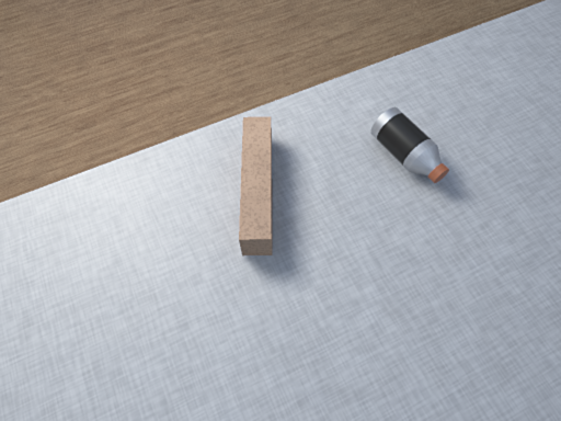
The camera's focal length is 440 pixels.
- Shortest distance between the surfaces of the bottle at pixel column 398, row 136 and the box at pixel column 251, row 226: 0.161 m
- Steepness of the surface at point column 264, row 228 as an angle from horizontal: 0 deg
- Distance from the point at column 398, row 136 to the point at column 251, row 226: 0.271 m
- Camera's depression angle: 62 deg
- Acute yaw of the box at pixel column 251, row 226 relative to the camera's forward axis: 0 deg
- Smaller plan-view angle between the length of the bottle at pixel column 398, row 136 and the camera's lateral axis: 55 deg
